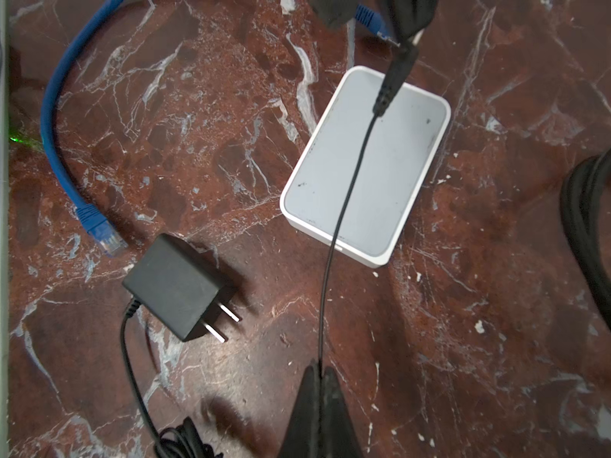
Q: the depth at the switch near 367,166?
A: 14.9 centimetres
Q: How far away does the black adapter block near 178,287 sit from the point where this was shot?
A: 14.3 centimetres
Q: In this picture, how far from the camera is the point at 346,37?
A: 19.6 centimetres
